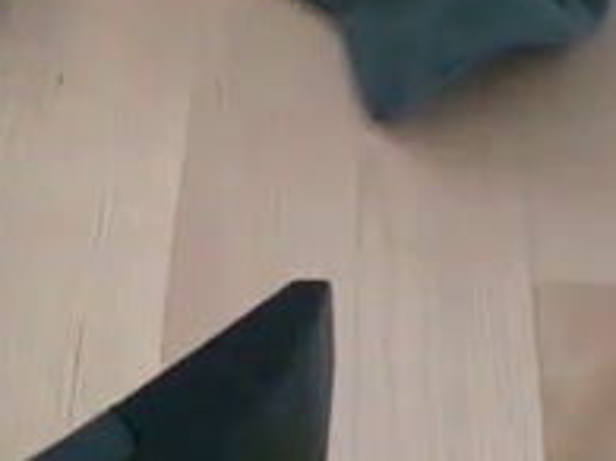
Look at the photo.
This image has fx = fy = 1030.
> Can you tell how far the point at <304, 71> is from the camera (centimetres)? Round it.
30 cm
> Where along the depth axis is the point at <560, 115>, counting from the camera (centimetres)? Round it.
30 cm
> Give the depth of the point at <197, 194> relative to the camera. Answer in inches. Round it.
11 in
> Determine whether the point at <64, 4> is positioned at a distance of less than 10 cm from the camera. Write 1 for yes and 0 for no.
0
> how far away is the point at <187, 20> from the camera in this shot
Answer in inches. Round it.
12 in
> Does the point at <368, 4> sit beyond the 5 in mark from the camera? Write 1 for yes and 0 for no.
1
